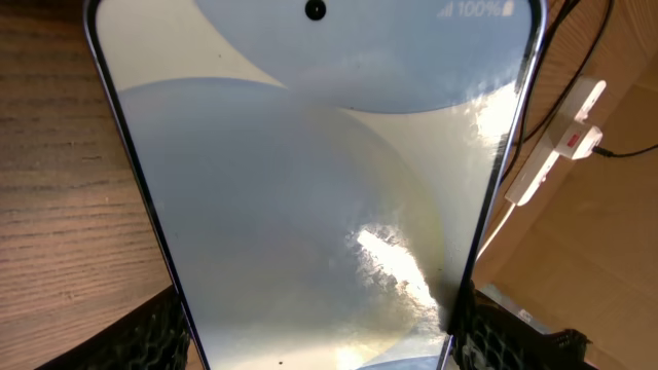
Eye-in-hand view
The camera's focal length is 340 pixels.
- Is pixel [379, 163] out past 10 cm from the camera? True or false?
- false
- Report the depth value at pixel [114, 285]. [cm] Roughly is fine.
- approximately 17 cm
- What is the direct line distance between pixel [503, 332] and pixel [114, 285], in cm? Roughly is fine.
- approximately 18 cm
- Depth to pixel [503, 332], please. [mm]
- approximately 71 mm
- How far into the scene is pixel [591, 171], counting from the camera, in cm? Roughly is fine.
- approximately 78 cm
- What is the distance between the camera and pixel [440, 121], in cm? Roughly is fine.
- approximately 6 cm
